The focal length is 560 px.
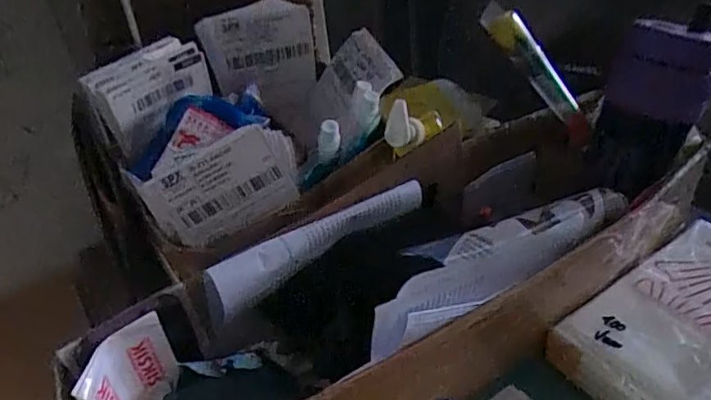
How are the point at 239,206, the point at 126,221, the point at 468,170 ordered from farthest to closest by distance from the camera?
the point at 468,170 > the point at 126,221 > the point at 239,206

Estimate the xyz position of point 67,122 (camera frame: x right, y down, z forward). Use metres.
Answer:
(-0.341, -0.092, 0.667)

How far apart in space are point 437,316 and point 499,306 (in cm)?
5.7

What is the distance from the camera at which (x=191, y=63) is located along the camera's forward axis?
0.532 meters

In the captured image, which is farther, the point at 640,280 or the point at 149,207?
the point at 640,280

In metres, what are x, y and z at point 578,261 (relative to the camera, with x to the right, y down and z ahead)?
(0.189, 0.052, 0.477)

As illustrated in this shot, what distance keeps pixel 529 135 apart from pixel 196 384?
0.439 meters

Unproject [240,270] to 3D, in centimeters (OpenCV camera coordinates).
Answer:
(-9.2, 5.7, 45.2)

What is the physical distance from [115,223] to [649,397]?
1.634 feet

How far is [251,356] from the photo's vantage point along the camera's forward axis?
48.4 cm

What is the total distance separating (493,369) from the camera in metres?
0.528

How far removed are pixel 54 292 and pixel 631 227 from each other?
74.2 centimetres

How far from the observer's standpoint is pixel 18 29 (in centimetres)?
61.3

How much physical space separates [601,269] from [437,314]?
195 mm

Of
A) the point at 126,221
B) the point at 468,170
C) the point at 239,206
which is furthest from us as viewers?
the point at 468,170

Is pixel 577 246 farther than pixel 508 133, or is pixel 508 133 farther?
pixel 508 133

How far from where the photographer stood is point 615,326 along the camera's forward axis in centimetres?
51.5

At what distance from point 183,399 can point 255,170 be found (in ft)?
0.624

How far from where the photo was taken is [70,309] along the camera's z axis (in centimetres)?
80.3

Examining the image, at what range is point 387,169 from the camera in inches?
20.95

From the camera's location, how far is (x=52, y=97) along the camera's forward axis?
2.138ft

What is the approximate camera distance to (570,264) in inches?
18.58

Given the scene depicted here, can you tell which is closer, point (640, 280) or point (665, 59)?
point (665, 59)
